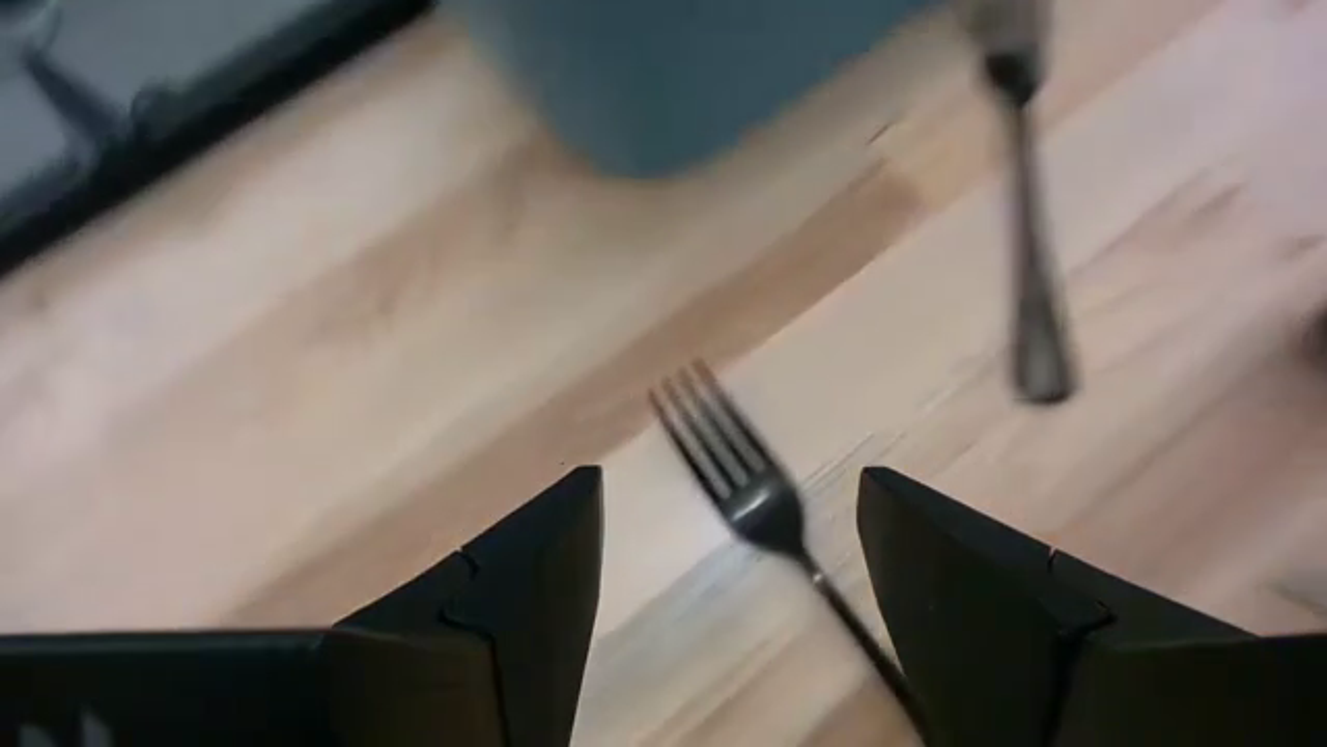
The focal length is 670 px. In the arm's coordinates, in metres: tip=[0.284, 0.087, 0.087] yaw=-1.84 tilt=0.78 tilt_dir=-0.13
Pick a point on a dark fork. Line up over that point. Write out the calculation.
Dark fork: at (749, 486)
Going straight down, the gripper lands at: (750, 578)
Gap right in the picture: about 0.001 m
Gap up in the picture: about 0.027 m
Picture right, in the arm's axes = (cos(yaw), sin(yaw)) = (cos(-1.84), sin(-1.84)) = (-0.266, -0.964)
Picture up, in the arm's axes = (-sin(yaw), cos(yaw)) = (0.964, -0.266)
Move = gap right * picture right + gap up * picture up = 0.001 * (-0.266, -0.964) + 0.027 * (0.964, -0.266) = (0.026, -0.008) m
New position = tip + move = (0.284, 0.087) + (0.026, -0.008) = (0.310, 0.079) m
Length of the move = sqrt(0.026^2 + (-0.008)^2) = 0.027 m
Lined up before the move (within 0.02 m)? 0.027 >= 0.02, so no
